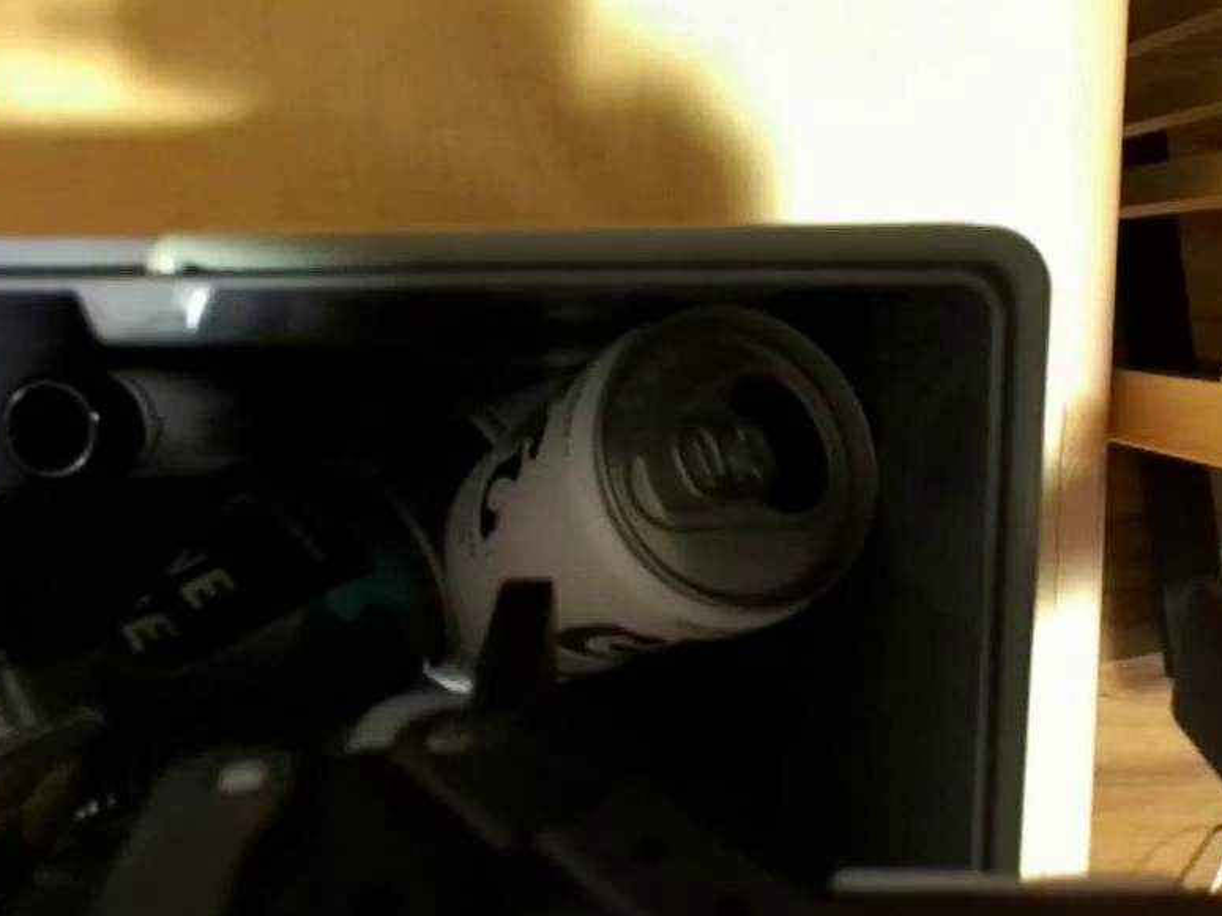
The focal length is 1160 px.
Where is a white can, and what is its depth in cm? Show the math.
Pixel: (675, 495)
Opposite edges: (611, 346), (687, 638)
Apparent size = sqrt((687 - 611)^2 + (638 - 346)^2) = 302 px
Actual size ≈ 5.1 cm
Distance = focal length * actual size / apparent size = 1160 * 5.1 / 302 = 19.6 cm
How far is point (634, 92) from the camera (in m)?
0.485
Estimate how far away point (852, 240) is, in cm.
14.2
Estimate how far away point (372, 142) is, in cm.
48.8
